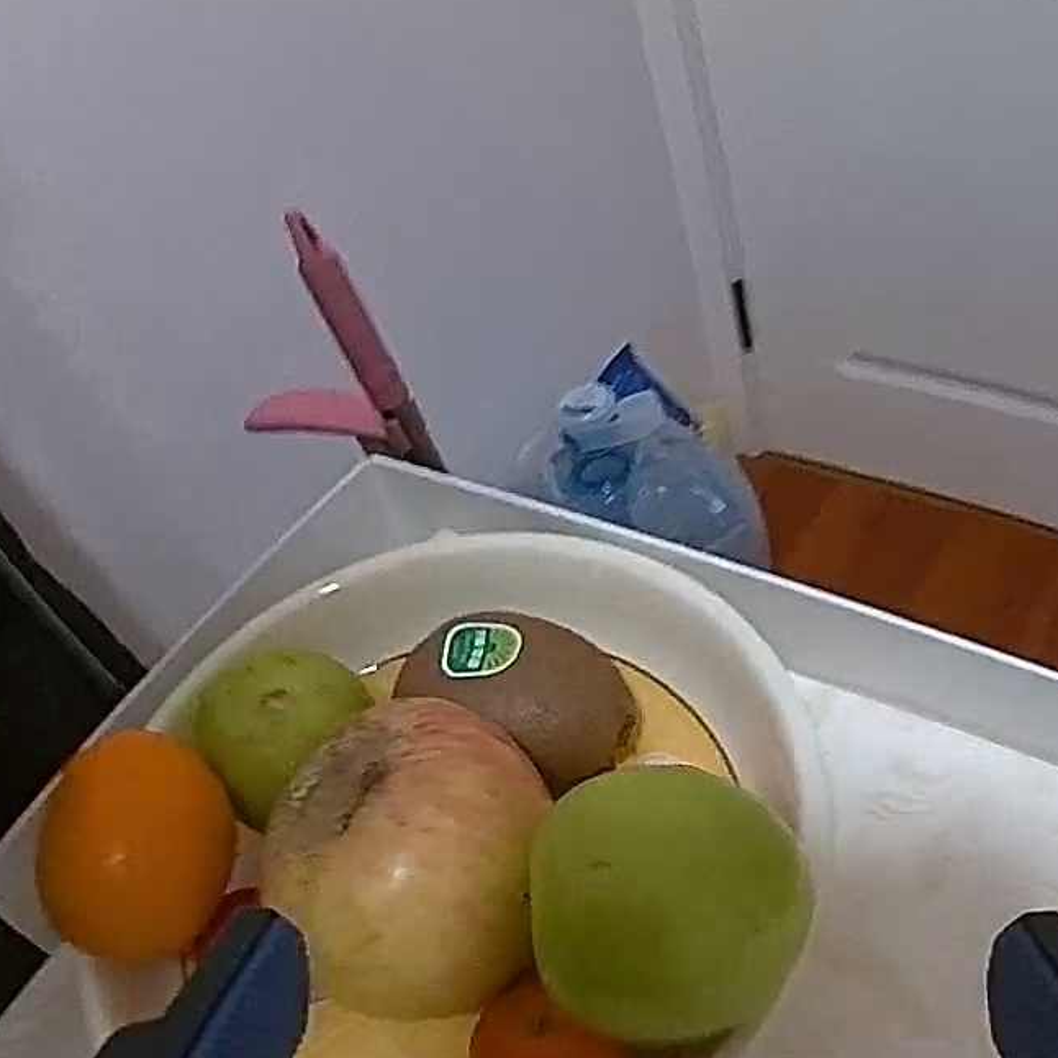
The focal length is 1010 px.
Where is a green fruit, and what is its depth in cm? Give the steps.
Position in the image: (669, 891)
Endpoints: (531, 913), (810, 895)
Apparent size = √((810 − 531)² + (913 − 895)²) = 280 px
Physical size ≈ 5.2 cm
Distance = focal length × physical size ÷ apparent size = 1010 × 5.2 ÷ 280 = 18.8 cm
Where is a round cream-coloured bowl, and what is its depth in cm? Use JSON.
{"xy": [641, 611], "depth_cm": 27.8}
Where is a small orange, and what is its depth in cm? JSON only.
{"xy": [141, 826], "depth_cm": 20.9}
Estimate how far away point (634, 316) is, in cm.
120.2
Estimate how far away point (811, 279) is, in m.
1.20
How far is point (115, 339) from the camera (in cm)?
66.6
